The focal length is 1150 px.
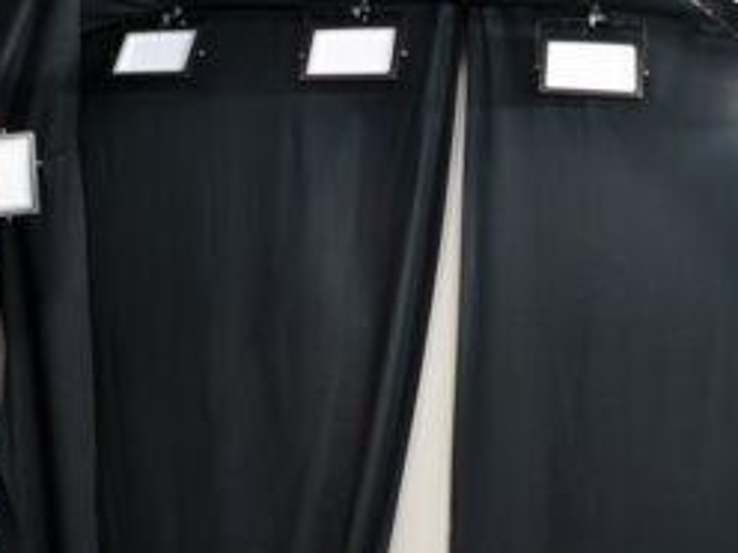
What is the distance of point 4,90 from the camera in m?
3.34

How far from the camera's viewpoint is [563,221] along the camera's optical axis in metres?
3.26

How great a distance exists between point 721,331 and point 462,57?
104 centimetres

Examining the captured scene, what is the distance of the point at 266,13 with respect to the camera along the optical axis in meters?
3.43

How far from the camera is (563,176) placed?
3.26 metres

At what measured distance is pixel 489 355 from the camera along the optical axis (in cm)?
331

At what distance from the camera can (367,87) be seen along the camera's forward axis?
3.37 metres

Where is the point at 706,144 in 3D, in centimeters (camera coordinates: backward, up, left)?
(-316, 33, -87)

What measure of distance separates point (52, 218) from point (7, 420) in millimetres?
638

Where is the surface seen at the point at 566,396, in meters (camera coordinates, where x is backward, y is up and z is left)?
(-3.28, -0.35, -0.55)

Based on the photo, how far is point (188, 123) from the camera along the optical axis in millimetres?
3512

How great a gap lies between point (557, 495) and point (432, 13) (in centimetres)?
139

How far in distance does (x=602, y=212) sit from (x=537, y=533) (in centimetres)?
93

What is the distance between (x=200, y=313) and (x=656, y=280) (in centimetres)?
133

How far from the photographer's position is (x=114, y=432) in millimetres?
3632

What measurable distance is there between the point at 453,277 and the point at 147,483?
46.4 inches

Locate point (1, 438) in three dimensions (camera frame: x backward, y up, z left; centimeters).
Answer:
(-340, -50, 113)

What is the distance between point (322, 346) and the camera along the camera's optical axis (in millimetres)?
3401
